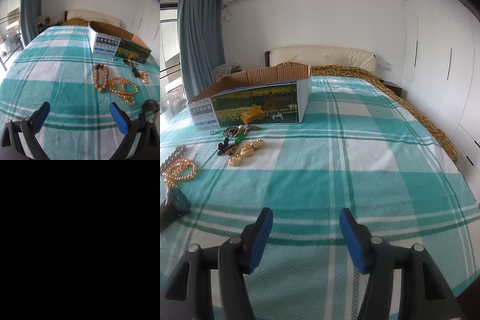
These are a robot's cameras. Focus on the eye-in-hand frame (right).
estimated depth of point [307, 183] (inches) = 7.0
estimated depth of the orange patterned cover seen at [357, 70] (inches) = 78.0
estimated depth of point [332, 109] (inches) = 13.6
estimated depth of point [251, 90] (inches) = 9.3
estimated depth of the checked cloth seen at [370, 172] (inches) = 7.7
